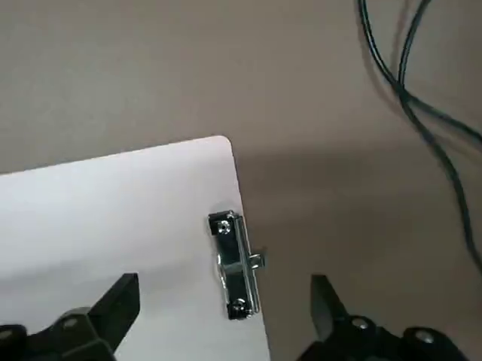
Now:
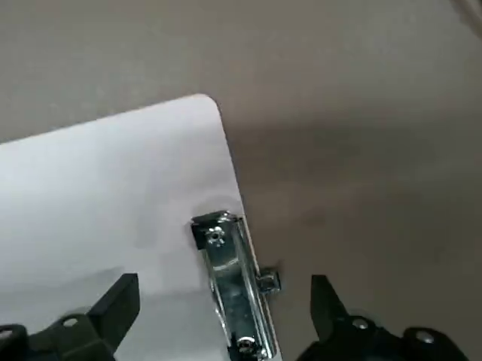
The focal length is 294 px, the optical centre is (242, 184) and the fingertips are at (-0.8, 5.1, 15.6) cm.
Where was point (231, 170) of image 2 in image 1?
[236, 184]
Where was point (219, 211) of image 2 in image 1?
[227, 210]
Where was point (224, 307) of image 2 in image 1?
[226, 276]
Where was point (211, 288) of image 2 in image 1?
[218, 261]
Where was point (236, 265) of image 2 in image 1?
[236, 247]
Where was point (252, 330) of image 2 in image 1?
[244, 294]
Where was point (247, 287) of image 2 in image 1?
[242, 263]
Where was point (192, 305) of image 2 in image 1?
[201, 274]
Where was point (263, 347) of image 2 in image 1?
[250, 307]
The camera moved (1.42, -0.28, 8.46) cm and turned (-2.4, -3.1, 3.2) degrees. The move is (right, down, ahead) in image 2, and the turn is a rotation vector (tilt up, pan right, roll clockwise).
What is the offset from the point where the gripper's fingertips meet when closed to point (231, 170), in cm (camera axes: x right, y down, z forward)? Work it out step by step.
Same point in image 1: (236, 184)
Lens distortion: small
With the camera's turn undone = (236, 184) rotated by (2.4, 3.1, -3.2) degrees = (252, 172)
Parallax in x = 252 − 231 = 21 px
Pixels from centre = 252 − 242 = 10 px
Depth = (focal length × move right − pixels from centre × move ahead) / parallax = (294 × 1.42 − 10 × 8.46) / 21 = (417.48 − 84.6) / 21 = 332.88 / 21 = 15.9 cm
Right of the camera = (x − centre x) × depth / focal length = (231 − 242) × 15.9 / 294 = -0.6 cm
Down from the camera = (y − centre y) × depth / focal length = (170 − 184) × 15.9 / 294 = -0.8 cm
From the fingertips = (right, down, depth) − fingertips = (-0.6, -0.8, 15.9) − (-0.8, 5.1, 15.6) = (0.2, -5.9, 0.3) cm
Is that point where the fingertips would close? no
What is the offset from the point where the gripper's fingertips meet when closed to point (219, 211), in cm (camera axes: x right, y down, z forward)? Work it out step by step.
Same point in image 1: (227, 210)
Lens distortion: small
With the camera's turn undone = (227, 210) rotated by (2.4, 3.1, -3.2) degrees = (244, 198)
Parallax in x = 244 − 219 = 25 px
Pixels from centre = 244 − 242 = 2 px
Depth = (focal length × move right − pixels from centre × move ahead) / parallax = (294 × 1.42 − 2 × 8.46) / 25 = (417.48 − 16.92) / 25 = 400.56 / 25 = 16.0 cm
Right of the camera = (x − centre x) × depth / focal length = (219 − 242) × 16.0 / 294 = -1.3 cm
Down from the camera = (y − centre y) × depth / focal length = (211 − 184) × 16.0 / 294 = 1.5 cm
From the fingertips = (right, down, depth) − fingertips = (-1.3, 1.5, 16.0) − (-0.8, 5.1, 15.6) = (-0.5, -3.6, 0.4) cm
Is that point where the fingertips would close? no
